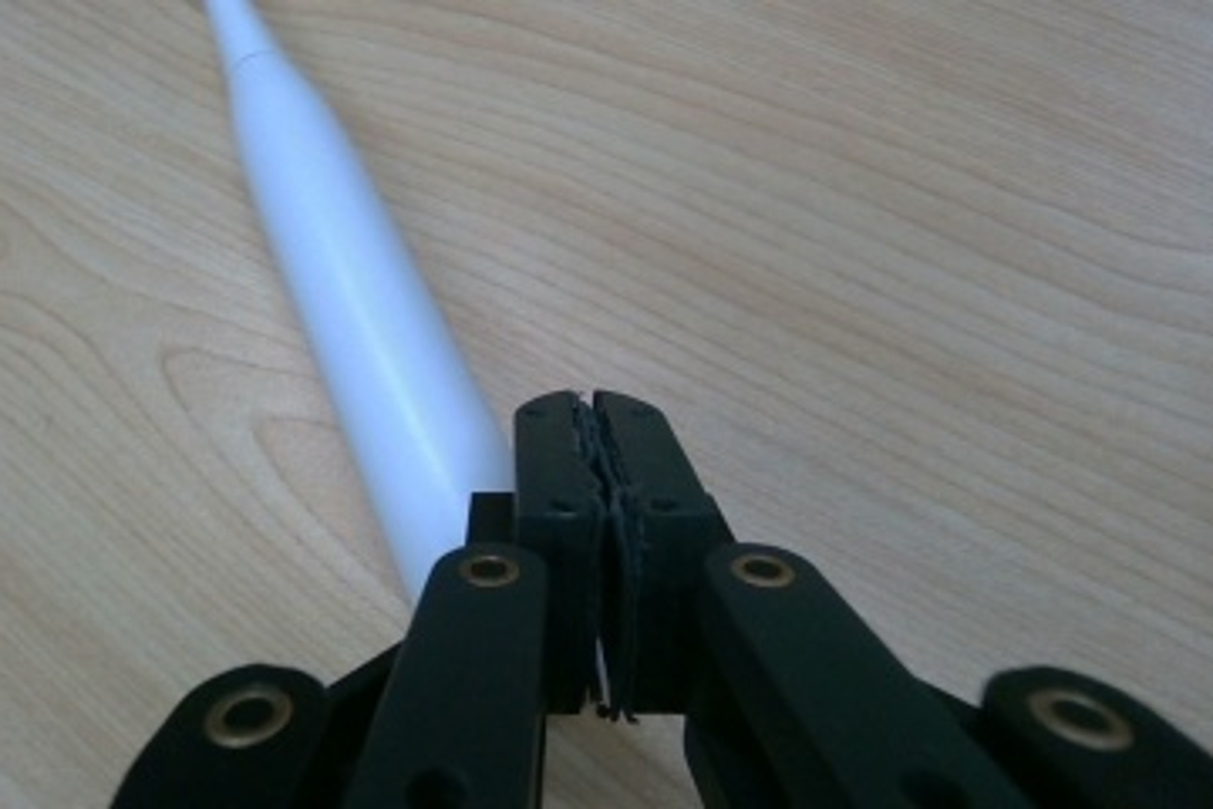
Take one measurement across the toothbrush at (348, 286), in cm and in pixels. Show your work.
Real size ≈ 2.4 cm
Edges: (296, 307), (409, 262)
Size in the image = √((409 − 296)² + (307 − 262)²) = 122 px
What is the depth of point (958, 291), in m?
0.15
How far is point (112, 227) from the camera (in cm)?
16.9
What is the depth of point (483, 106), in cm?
17.6
